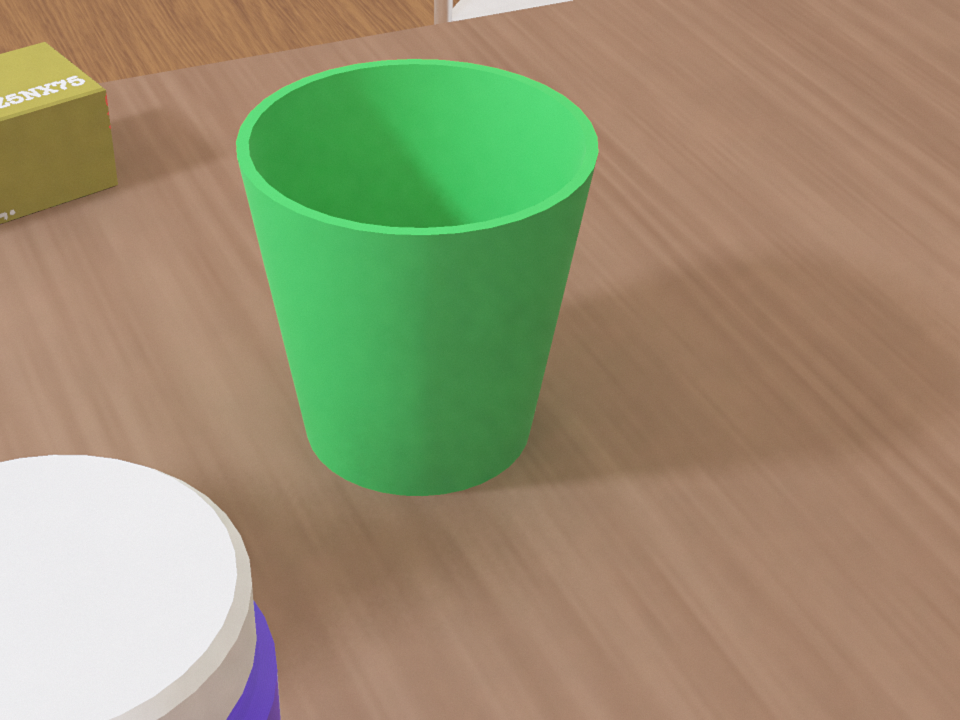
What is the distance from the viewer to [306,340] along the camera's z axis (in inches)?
15.85

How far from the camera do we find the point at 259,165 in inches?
16.00

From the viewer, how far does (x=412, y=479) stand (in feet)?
1.39

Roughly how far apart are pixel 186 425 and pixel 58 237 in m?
0.11

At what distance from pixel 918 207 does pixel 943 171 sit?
0.03 m

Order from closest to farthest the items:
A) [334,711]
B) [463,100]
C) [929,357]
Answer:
[334,711], [463,100], [929,357]

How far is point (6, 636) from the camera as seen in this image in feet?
0.73

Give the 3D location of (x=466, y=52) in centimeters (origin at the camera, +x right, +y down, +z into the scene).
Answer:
(-0.5, -12.0, 63.9)

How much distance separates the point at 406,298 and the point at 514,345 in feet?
0.12

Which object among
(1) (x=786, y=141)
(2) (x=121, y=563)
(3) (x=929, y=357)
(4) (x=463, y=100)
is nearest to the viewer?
(2) (x=121, y=563)

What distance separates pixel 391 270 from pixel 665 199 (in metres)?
0.20

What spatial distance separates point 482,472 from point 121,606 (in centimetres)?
20.7

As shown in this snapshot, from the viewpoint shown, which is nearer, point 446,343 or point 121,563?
point 121,563

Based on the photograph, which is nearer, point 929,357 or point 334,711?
point 334,711

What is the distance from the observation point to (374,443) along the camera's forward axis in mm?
415

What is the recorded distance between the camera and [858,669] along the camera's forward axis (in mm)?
381

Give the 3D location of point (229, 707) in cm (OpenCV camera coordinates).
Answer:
(-3.5, 4.8, 22.9)

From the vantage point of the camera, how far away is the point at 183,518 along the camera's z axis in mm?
243

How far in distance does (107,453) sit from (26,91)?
0.15 meters

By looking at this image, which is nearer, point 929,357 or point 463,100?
point 463,100

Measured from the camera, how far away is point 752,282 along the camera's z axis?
51.2cm

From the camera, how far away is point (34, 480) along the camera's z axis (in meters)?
0.25

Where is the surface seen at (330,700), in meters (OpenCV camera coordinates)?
(-0.034, 0.077, 0.370)
